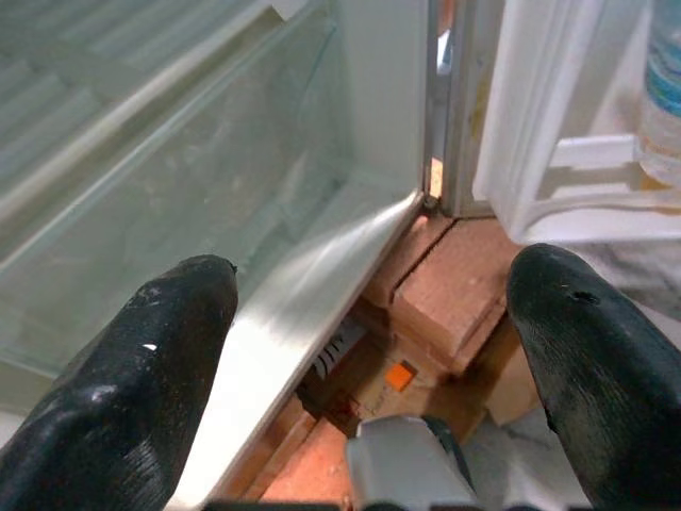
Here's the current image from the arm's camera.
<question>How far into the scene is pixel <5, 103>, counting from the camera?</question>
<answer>About 9.5 inches.</answer>
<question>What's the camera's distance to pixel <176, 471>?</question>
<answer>About 2.9 inches.</answer>
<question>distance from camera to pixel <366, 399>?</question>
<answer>About 24.3 inches.</answer>
